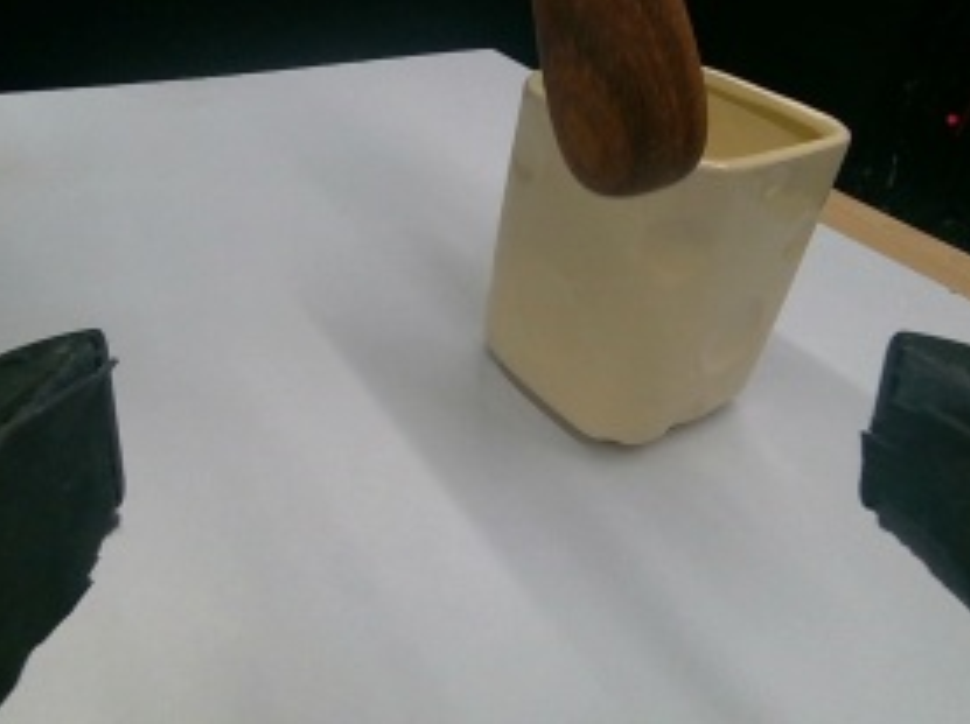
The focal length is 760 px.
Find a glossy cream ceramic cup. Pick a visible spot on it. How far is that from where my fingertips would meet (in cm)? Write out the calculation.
Where the fingertips would meet: at (481, 362), depth: about 11.2 cm
Glossy cream ceramic cup: at (642, 278), depth: about 21.6 cm
Forward = object depth - fingertip depth = 21.6 - 11.2 = 10.4 cm
Right of the fingertips: about 5.4 cm
Down from the fingertips: about -1.6 cm
Total distance = sqrt(forward^2 + right^2 + down^2) = sqrt(10.4^2 + 5.4^2 + (-1.6)^2) = 11.8 cm
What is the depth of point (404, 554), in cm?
21.8
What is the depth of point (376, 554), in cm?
21.7
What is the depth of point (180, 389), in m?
0.27
